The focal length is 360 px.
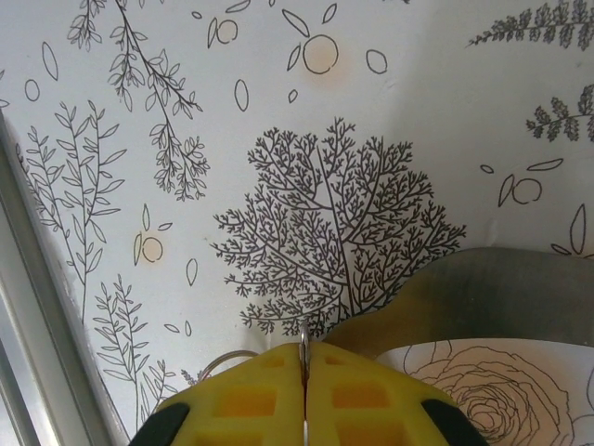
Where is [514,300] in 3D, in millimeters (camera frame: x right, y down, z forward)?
(50, 18, 84)

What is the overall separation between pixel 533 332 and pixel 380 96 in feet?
0.216

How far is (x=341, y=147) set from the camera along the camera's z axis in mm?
90

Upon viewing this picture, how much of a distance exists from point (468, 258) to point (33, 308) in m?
0.146

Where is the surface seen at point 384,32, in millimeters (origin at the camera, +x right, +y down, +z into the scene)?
(20, -44, 84)

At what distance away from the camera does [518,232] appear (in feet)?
0.270

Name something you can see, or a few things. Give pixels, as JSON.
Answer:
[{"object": "brown keyring", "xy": [483, 289]}]

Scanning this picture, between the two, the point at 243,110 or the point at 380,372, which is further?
the point at 243,110

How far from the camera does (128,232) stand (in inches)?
4.28

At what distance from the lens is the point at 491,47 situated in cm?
7.9

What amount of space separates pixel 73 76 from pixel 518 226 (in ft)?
0.418

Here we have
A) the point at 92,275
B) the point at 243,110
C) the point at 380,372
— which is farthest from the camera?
the point at 92,275

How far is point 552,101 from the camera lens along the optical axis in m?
0.077

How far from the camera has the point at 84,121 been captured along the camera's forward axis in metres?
0.107

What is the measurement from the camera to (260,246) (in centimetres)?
9.9

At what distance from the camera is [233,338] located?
10.5cm

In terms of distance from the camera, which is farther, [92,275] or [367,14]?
[92,275]
